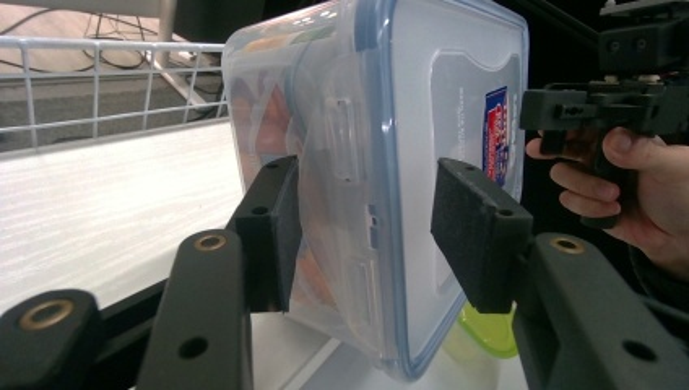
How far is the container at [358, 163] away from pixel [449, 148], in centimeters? Estimated: 7.1 centimeters.
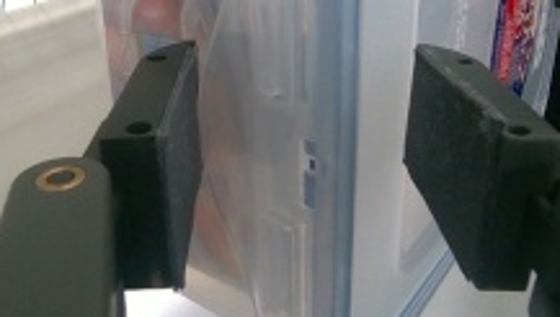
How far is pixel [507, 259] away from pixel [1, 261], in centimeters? Estimated: 7.0 centimeters.
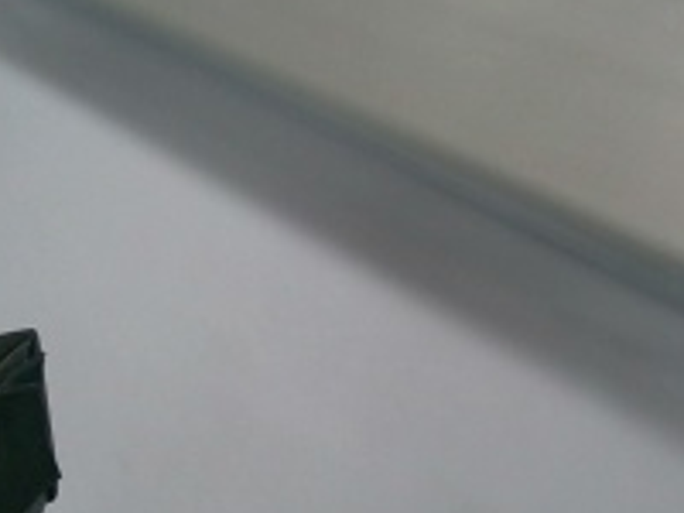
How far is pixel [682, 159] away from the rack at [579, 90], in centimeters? Estimated: 4.1 centimeters.
